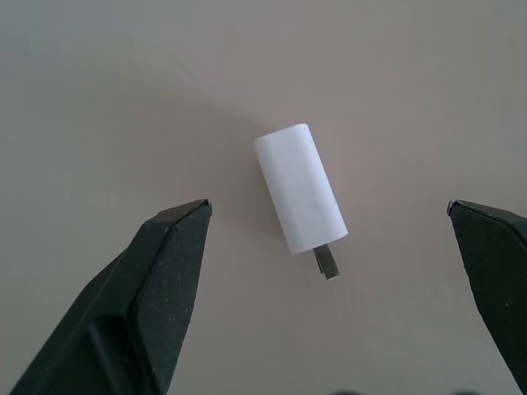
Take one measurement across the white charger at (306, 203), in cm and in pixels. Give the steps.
Real span ≈ 2.4 cm
Endpoints: (277, 214), (333, 194)
Span in pixels = √((333 − 277)² + (214 − 194)²) = 59 px
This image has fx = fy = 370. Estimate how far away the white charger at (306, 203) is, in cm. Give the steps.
Depth = focal length × real span ÷ span in pixels = 370 × 2.4 ÷ 59 = 15.1 cm
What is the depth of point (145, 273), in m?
0.064
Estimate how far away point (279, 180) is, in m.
0.143
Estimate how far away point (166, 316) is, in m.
0.070
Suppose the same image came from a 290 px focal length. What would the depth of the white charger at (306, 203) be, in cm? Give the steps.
Depth = focal length × real span ÷ span in pixels = 290 × 2.4 ÷ 59 = 11.8 cm
